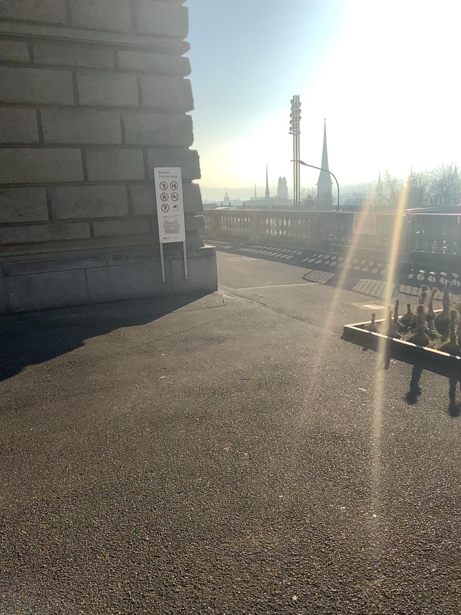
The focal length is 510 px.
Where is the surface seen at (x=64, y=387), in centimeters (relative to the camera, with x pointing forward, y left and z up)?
(421, 136, -71)

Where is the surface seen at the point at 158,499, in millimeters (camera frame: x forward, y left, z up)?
(2604, 362, -1015)

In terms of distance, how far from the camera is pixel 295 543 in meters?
2.25

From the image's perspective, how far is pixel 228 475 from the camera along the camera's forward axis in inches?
111

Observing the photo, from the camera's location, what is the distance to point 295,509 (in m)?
2.49

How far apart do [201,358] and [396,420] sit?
6.44ft

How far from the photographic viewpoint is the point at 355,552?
7.15 ft

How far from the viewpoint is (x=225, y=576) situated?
2062mm

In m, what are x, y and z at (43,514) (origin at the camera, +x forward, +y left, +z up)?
(2.53, 0.92, -1.06)

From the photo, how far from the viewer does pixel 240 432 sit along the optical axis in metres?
3.35

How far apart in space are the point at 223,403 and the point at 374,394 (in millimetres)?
1149

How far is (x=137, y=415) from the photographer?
11.9 feet

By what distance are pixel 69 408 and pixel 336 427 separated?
1925mm

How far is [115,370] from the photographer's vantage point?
15.0ft

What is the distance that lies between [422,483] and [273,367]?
6.57 feet

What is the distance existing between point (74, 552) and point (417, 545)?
150cm

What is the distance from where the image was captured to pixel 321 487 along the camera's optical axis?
105 inches

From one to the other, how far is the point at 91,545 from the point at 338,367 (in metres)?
2.77
